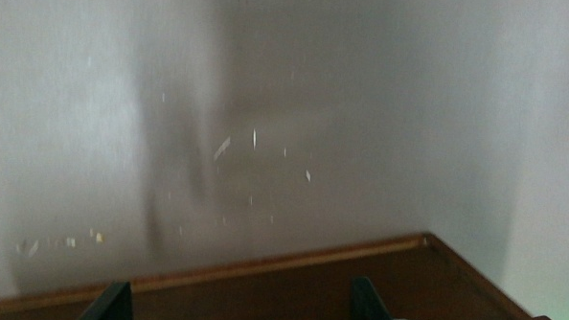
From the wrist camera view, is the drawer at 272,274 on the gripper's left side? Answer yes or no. No
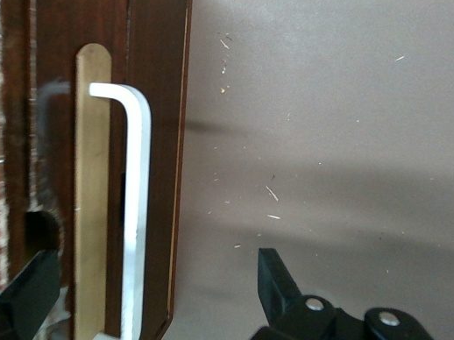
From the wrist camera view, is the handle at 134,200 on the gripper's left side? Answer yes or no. Yes
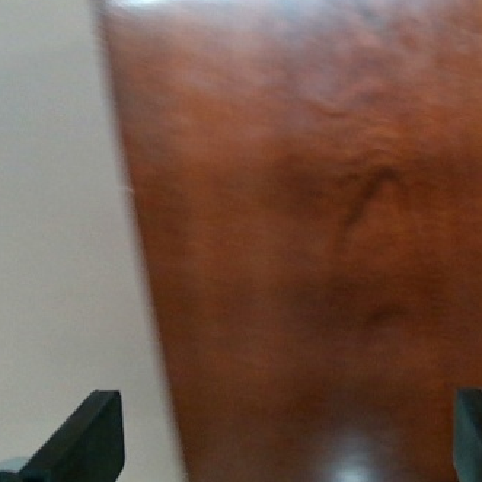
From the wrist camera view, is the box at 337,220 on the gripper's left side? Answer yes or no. No
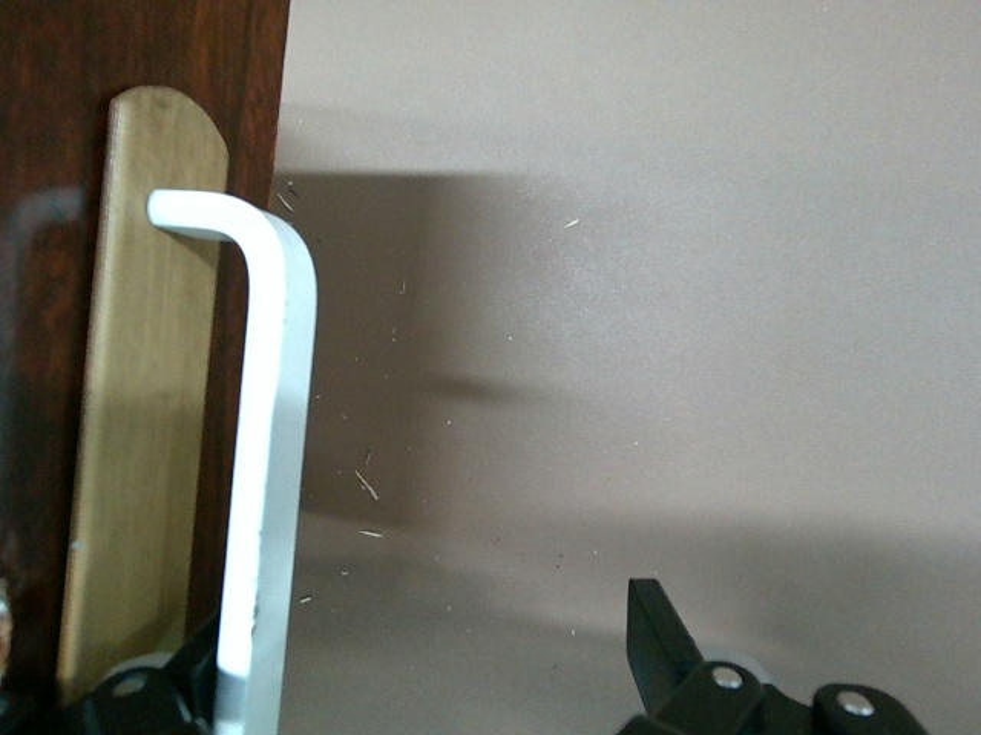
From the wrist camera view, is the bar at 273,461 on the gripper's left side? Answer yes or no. Yes
